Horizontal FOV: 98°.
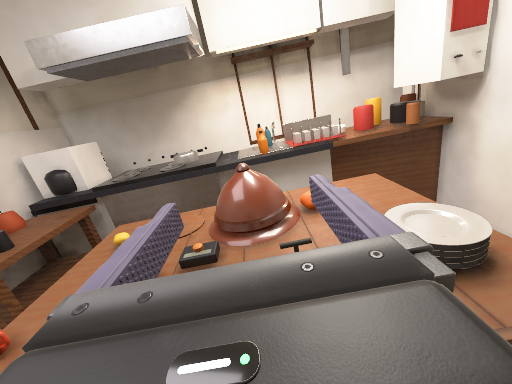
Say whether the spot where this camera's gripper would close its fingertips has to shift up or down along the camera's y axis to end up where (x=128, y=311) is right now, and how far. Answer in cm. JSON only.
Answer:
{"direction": "down", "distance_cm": 2.6}

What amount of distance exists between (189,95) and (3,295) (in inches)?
94.87

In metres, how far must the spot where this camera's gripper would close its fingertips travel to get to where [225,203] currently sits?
0.824

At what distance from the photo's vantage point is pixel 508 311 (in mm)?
490

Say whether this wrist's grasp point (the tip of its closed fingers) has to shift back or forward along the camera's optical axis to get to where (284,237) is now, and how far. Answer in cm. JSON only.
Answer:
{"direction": "forward", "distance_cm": 75.3}

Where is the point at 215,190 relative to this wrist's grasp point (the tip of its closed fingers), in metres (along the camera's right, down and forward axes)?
(-0.395, -0.024, 2.020)

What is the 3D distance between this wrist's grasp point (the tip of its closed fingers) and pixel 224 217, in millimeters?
833

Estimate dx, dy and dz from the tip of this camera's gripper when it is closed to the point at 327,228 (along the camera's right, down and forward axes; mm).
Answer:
(312, 146, 751)

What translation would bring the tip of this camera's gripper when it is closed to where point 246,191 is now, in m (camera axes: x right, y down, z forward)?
(-0.032, -0.011, 0.787)

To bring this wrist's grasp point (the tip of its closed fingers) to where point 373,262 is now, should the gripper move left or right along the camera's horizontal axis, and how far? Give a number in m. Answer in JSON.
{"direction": "right", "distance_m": 0.043}

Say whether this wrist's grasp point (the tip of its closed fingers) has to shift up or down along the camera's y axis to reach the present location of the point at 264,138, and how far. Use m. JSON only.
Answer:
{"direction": "up", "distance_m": 0.512}

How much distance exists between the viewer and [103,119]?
2794 mm

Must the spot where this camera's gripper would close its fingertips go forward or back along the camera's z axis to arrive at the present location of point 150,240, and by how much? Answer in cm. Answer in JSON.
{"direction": "back", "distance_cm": 5.3}

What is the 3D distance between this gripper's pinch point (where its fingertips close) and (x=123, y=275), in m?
0.102

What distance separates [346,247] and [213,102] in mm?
2995

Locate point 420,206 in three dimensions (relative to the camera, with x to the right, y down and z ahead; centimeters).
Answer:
(58.0, 5.1, 77.9)

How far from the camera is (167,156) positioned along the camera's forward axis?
9.794 feet

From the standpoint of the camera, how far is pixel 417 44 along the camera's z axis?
1777 mm

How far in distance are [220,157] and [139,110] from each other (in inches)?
51.62

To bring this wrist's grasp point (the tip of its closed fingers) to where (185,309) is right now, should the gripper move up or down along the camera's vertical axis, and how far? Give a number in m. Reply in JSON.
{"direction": "down", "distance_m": 0.023}
